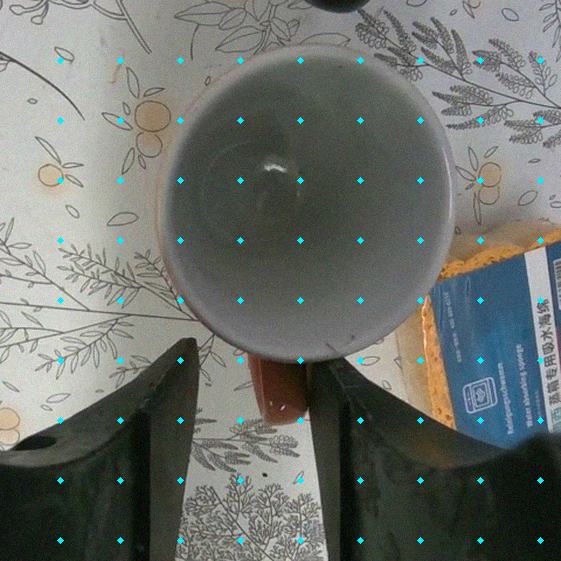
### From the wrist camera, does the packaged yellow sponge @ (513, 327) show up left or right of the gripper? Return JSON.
{"value": "right"}

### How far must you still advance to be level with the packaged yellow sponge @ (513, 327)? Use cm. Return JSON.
{"value_cm": 2.7}

